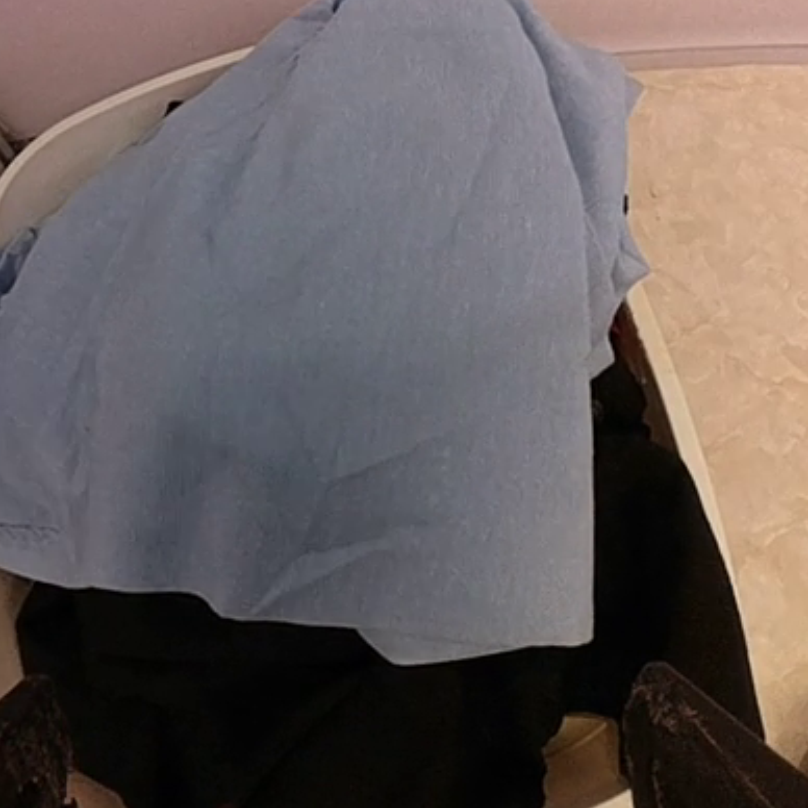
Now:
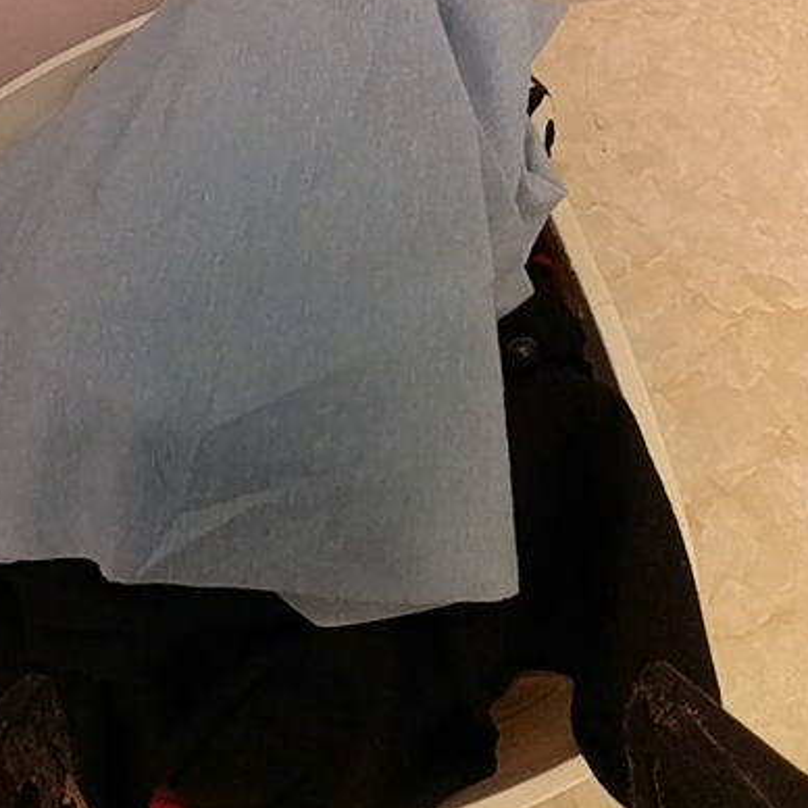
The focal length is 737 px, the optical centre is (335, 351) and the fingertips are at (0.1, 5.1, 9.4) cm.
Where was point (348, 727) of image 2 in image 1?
[414, 760]
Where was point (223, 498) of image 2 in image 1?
[341, 544]
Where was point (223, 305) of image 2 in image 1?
[350, 361]
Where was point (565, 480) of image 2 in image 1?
[628, 535]
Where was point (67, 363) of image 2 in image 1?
[184, 406]
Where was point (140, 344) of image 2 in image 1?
[263, 393]
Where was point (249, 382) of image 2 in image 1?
[373, 437]
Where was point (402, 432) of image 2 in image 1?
[509, 488]
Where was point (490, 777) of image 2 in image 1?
out of view
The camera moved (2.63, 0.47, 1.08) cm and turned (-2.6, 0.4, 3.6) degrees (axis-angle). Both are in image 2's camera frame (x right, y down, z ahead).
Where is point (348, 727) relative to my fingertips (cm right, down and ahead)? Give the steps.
Same point in image 1: (414, 760)
Lens distortion: too large to triangulate
Depth by eye ~ 19.1 cm
Right of the camera ~ 0.4 cm
Down from the camera ~ 10.7 cm
Offset = (right, down, depth) - fingertips = (0.4, 10.7, 19.1) - (0.1, 5.1, 9.4) = (0.3, 5.6, 9.7) cm
Between the fingers? no
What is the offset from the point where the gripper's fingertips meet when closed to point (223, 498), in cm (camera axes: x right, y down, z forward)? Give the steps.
Same point in image 1: (341, 544)
Lens distortion: small
Corrected for the turn = (341, 544) rotated by (2.6, -0.4, -3.6) degrees = (347, 508)
Parallax in x = 347 - 223 = 124 px
Pixels from centre = 347 - 335 = 12 px
Depth = (focal length * move right - pixels from centre * move ahead) / parallax = (737 * 2.63 - 12 * 1.08) / 124 = (1938.31 - 12.96) / 124 = 1925.35 / 124 = 15.5 cm
Right of the camera = (x - centre x) * depth / focal length = (223 - 335) * 15.5 / 737 = -2.4 cm
Down from the camera = (y - centre y) * depth / focal length = (498 - 351) * 15.5 / 737 = 3.1 cm
Offset = (right, down, depth) - fingertips = (-2.4, 3.1, 15.5) - (0.1, 5.1, 9.4) = (-2.5, -2.0, 6.1) cm
Between the fingers? no
